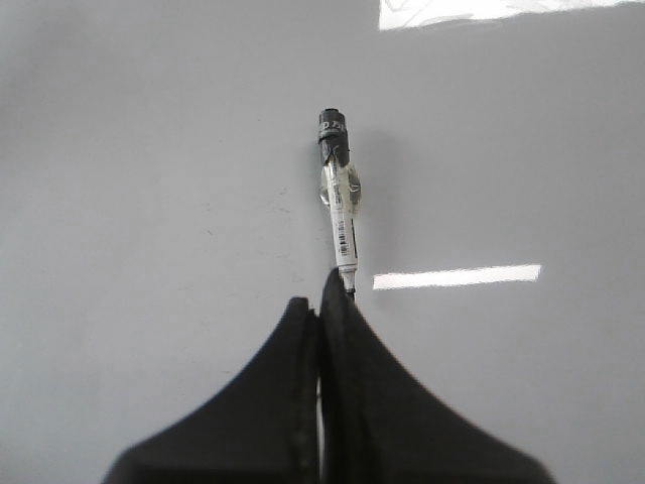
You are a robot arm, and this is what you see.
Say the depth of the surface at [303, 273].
35.8 cm
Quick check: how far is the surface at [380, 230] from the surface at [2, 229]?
27.5 cm
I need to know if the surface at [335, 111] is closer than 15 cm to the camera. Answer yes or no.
no
